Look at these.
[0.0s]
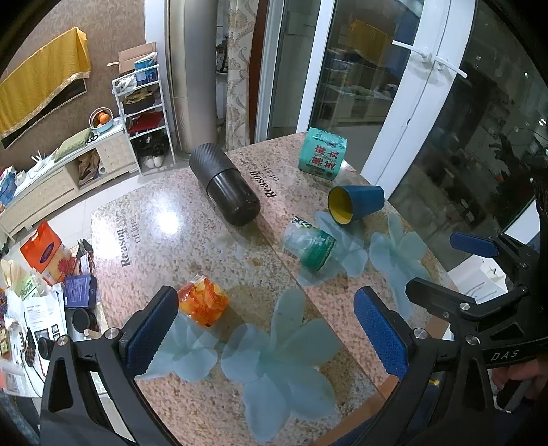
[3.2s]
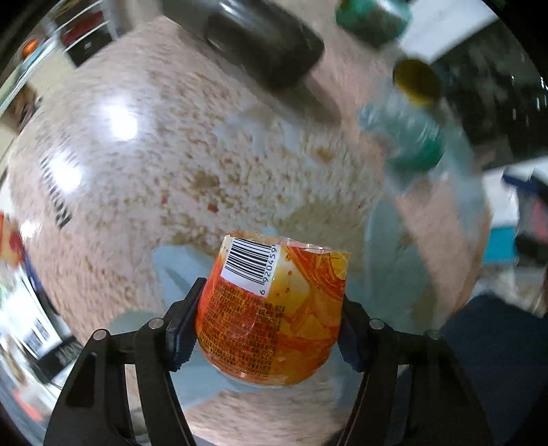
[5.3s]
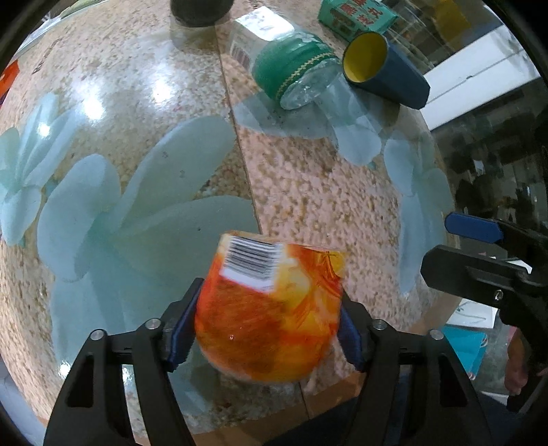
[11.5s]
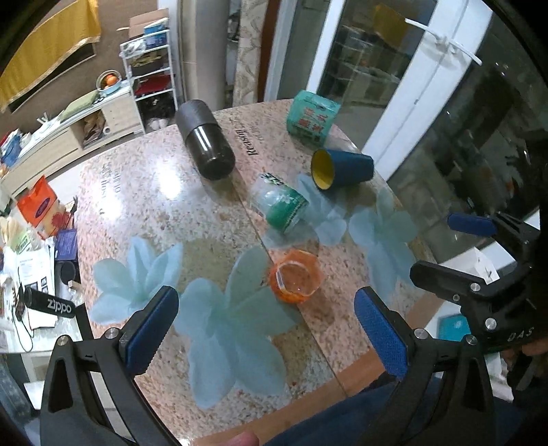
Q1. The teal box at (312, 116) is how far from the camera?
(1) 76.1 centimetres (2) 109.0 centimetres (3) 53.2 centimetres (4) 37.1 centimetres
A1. (4) 37.1 centimetres

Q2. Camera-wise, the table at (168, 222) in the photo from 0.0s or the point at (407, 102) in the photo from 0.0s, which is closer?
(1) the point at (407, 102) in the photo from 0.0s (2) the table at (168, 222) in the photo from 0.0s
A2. (2) the table at (168, 222) in the photo from 0.0s

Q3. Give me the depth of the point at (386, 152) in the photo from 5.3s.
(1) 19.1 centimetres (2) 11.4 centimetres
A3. (1) 19.1 centimetres

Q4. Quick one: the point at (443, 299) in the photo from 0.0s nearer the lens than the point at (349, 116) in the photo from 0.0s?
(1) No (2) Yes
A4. (2) Yes

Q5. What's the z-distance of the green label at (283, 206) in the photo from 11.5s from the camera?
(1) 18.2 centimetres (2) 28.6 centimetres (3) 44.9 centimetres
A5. (2) 28.6 centimetres

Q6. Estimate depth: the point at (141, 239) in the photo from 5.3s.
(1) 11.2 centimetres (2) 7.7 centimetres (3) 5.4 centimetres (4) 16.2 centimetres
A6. (1) 11.2 centimetres

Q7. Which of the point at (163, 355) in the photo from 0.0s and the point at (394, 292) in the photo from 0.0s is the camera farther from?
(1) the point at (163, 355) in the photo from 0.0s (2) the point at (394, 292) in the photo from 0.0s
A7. (2) the point at (394, 292) in the photo from 0.0s

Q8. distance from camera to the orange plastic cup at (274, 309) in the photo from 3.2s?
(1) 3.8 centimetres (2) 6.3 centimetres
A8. (2) 6.3 centimetres

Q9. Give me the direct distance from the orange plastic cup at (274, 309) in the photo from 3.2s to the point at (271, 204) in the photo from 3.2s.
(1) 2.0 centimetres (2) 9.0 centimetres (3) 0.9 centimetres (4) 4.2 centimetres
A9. (2) 9.0 centimetres

